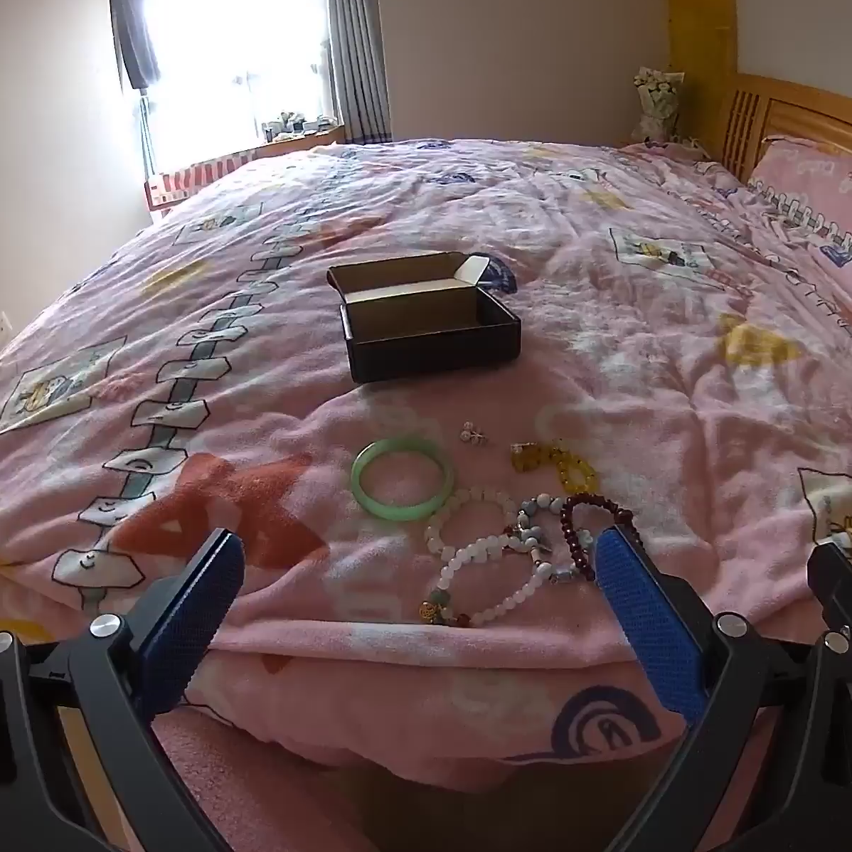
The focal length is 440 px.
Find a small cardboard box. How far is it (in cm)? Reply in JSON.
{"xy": [417, 313], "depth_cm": 44.6}
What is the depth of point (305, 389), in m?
0.389
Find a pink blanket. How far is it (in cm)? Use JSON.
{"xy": [765, 397], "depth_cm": 34.2}
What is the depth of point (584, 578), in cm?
24.3
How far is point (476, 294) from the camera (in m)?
0.450
